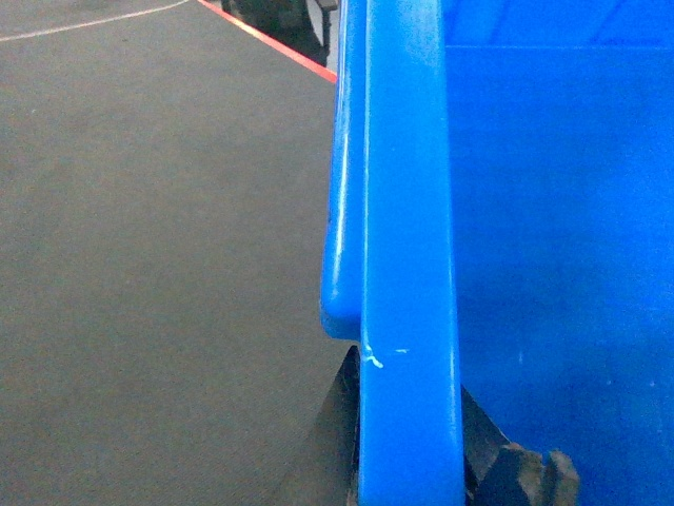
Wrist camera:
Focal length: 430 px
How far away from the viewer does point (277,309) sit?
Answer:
Close to 0.438 m.
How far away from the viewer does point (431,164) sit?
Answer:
Close to 0.074 m.
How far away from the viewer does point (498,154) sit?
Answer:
Close to 0.257 m.
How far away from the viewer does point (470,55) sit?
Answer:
Close to 0.276 m.
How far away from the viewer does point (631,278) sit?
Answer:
Close to 0.237 m.
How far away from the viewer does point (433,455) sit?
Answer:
Close to 0.063 m.
